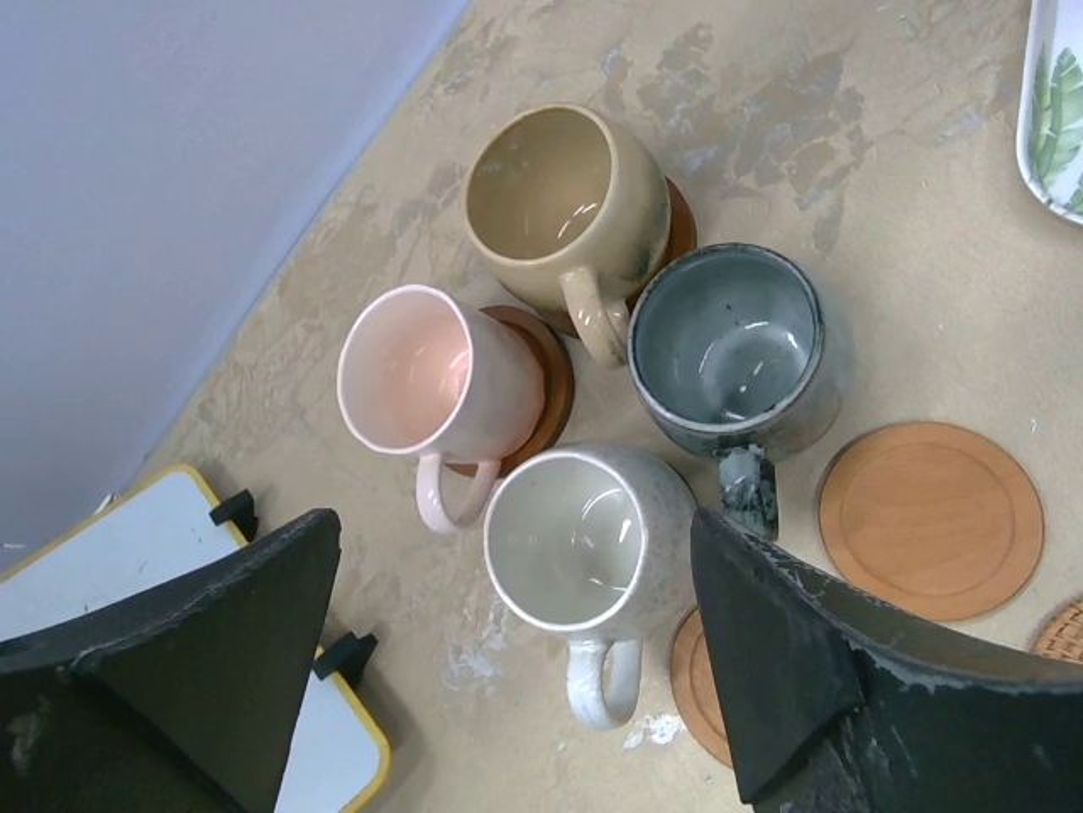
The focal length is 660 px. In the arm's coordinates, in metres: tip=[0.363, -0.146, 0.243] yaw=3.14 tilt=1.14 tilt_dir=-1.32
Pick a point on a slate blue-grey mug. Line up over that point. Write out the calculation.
Slate blue-grey mug: at (738, 356)
Spot straight below the gripper: (735, 552)
Error right in the image ~ 0.013 m
Error up in the image ~ 0.098 m
Image right, in the arm's axes = (cos(yaw), sin(yaw)) = (cos(3.14), sin(3.14)) = (-1.000, 0.002)
Image up, in the arm's axes = (-sin(yaw), cos(yaw)) = (-0.002, -1.000)
Move = error right * image right + error up * image up = 0.013 * (-1.000, 0.002) + 0.098 * (-0.002, -1.000) = (-0.013, -0.098) m
Target = tip + move = (0.363, -0.146) + (-0.013, -0.098) = (0.350, -0.244) m
Distance to move = sqrt((-0.013)**2 + (-0.098)**2) = 0.099 m
Lined up before the move (within 0.02 m)? 0.099 >= 0.02, so no
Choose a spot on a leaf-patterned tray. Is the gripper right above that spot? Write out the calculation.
Leaf-patterned tray: at (1051, 105)
Spot straight below the gripper: (735, 552)
Error right in the image ~ 0.163 m
Error up in the image ~ 0.199 m
Image right, in the arm's axes = (cos(yaw), sin(yaw)) = (cos(3.14), sin(3.14)) = (-1.000, 0.002)
Image up, in the arm's axes = (-sin(yaw), cos(yaw)) = (-0.002, -1.000)
Move = error right * image right + error up * image up = 0.163 * (-1.000, 0.002) + 0.199 * (-0.002, -1.000) = (-0.163, -0.199) m
Target = tip + move = (0.363, -0.146) + (-0.163, -0.199) = (0.200, -0.345) m
Distance to move = sqrt((-0.163)**2 + (-0.199)**2) = 0.257 m
Lined up (within 0.02 m)? 0.257 >= 0.02, so no
